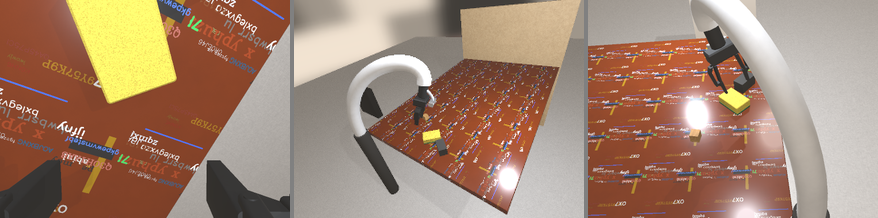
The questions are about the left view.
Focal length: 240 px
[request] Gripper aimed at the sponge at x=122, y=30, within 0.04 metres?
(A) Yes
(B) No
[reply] B
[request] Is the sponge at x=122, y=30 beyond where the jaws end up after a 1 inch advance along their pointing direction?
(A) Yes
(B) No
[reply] A
